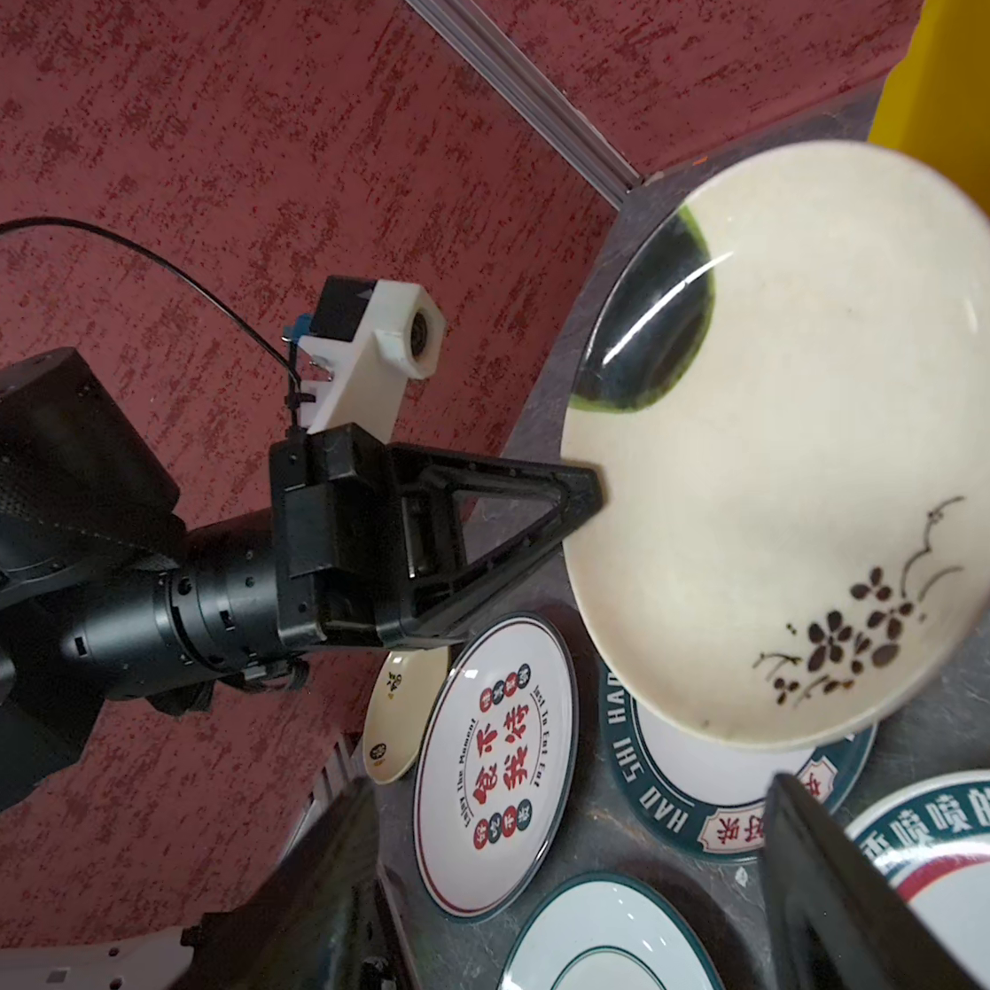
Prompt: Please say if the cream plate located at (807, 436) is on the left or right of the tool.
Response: It's right for the cream plate located at (807, 436).

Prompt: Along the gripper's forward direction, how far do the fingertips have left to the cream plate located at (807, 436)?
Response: 0.085m ahead.

